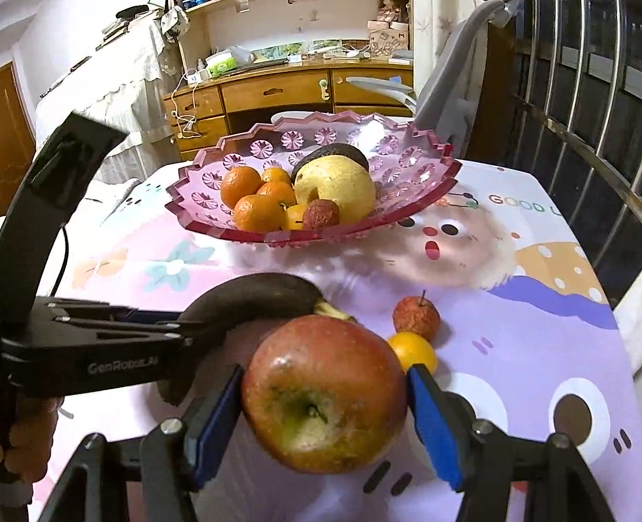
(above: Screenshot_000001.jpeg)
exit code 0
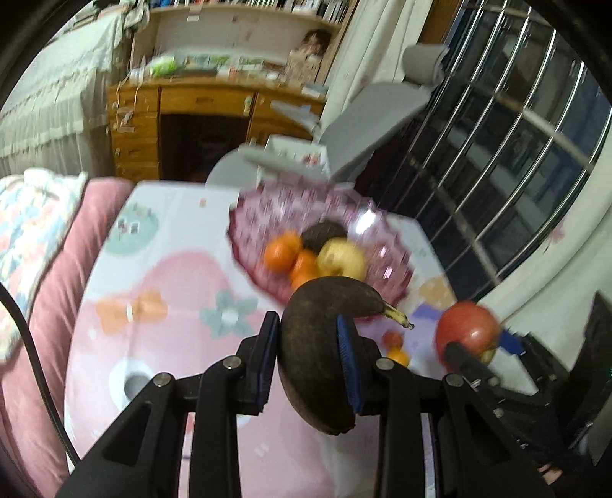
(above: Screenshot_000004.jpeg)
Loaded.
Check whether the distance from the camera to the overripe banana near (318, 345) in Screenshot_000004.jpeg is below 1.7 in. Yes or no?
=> no
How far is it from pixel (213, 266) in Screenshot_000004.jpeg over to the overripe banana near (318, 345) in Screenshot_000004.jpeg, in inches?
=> roughly 10.4 in
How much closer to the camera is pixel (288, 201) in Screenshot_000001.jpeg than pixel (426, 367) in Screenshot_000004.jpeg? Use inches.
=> 1.7 in
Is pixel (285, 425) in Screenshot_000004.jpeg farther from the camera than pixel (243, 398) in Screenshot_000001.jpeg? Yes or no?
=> yes
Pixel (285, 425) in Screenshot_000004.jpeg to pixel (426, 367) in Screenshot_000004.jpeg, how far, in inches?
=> roughly 9.2 in
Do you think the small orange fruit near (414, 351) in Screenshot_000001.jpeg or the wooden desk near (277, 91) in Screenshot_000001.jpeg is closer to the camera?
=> the small orange fruit
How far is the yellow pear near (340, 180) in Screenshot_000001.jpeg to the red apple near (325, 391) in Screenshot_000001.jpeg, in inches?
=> roughly 6.8 in
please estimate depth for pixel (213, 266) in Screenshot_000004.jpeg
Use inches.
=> roughly 12.7 in
